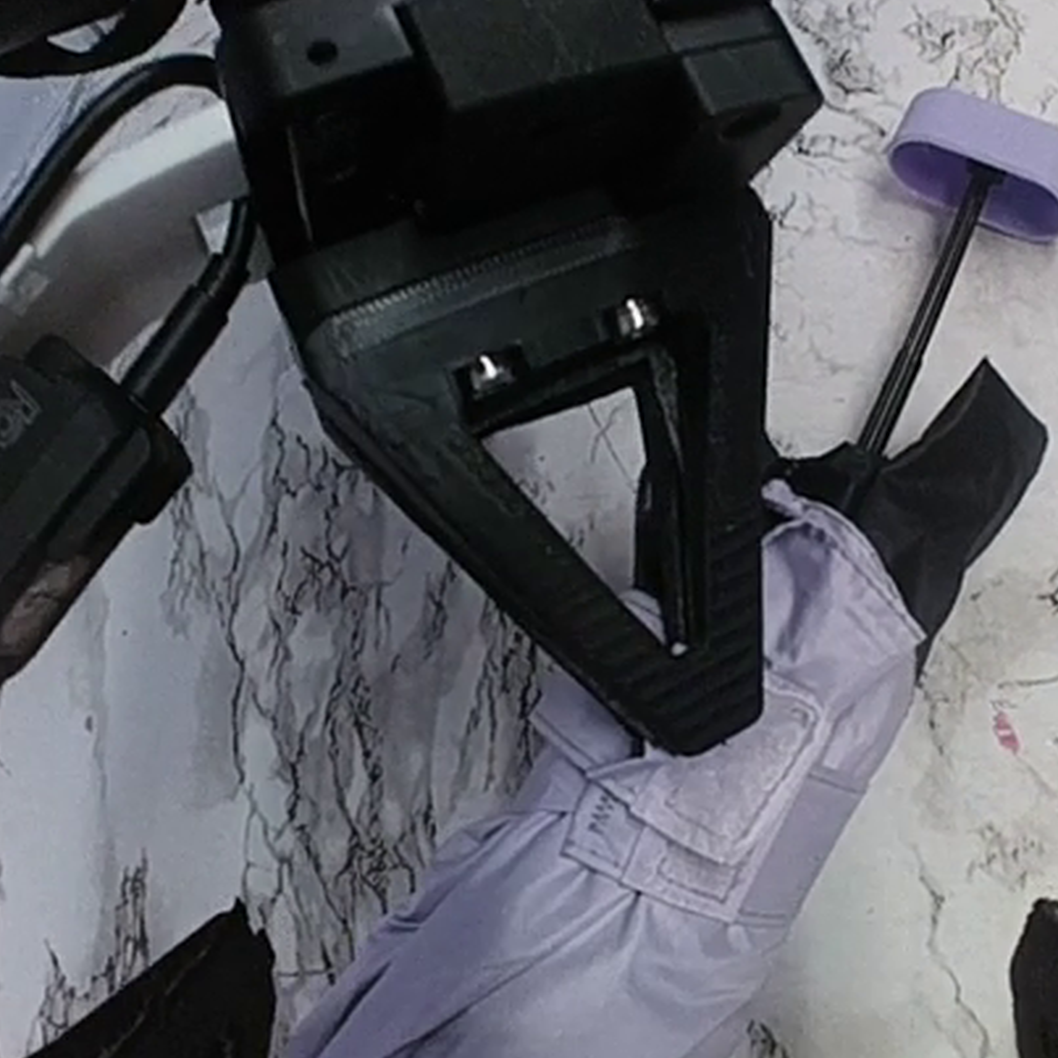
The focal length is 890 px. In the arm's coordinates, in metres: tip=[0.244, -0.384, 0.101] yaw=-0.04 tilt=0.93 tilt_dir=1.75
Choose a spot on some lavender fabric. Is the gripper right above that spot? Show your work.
Lavender fabric: pixel (576, 964)
Where the gripper would land: (711, 961)
Offset right in the image ≈ -0.019 m
Offset up in the image ≈ -0.001 m
Image right, in the arm's axes = (cos(yaw), sin(yaw)) = (cos(-0.04), sin(-0.04)) = (0.999, -0.040)
Image up, in the arm's axes = (-sin(yaw), cos(yaw)) = (0.040, 0.999)
Move = offset right × image right + offset up × image up = -0.019 × (0.999, -0.040) + (-0.001) × (0.040, 0.999) = (-0.019, 0.000) m
Goal = tip + move = (0.244, -0.384) + (-0.019, 0.000) = (0.225, -0.384) m
Length of the move = √((-0.019)² + 0.000²) = 0.019 m
Lined up (within 0.02 m)? 0.019 < 0.02, so yes
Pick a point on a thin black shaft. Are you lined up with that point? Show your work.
Thin black shaft: pixel (896, 389)
Where the gripper would land: (711, 961)
Offset right in the image ≈ 0.043 m
Offset up in the image ≈ 0.127 m
Image right, in the arm's axes = (cos(yaw), sin(yaw)) = (cos(-0.04), sin(-0.04)) = (0.999, -0.040)
Image up, in the arm's axes = (-sin(yaw), cos(yaw)) = (0.040, 0.999)
Move = offset right × image right + offset up × image up = 0.043 × (0.999, -0.040) + 0.127 × (0.040, 0.999) = (0.048, 0.125) m
Goal = tip + move = (0.244, -0.384) + (0.048, 0.125) = (0.292, -0.259) m
Length of the move = √(0.048² + 0.125²) = 0.134 m
Lined up (within 0.02 m)? 0.134 ≥ 0.02, so no
